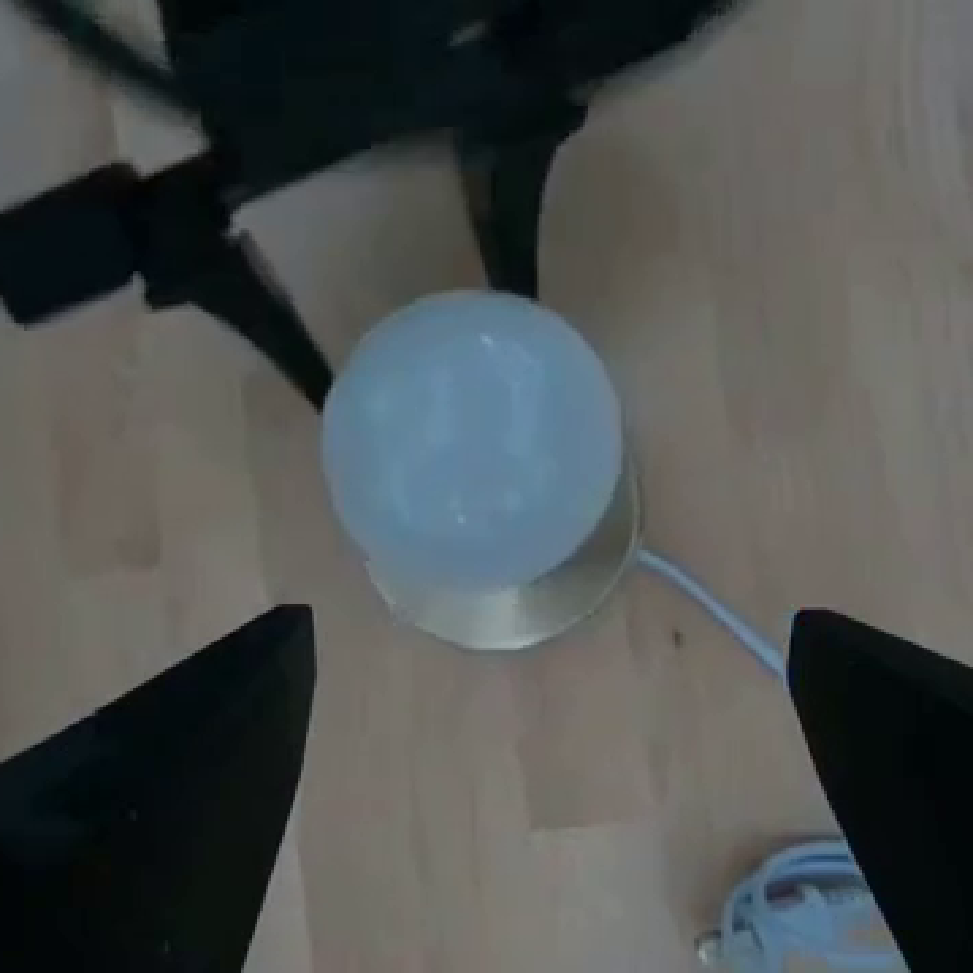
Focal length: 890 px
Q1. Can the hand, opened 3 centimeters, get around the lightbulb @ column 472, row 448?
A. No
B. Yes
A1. A. No

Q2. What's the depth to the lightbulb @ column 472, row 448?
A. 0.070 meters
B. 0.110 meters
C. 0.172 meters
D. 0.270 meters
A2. C. 0.172 meters

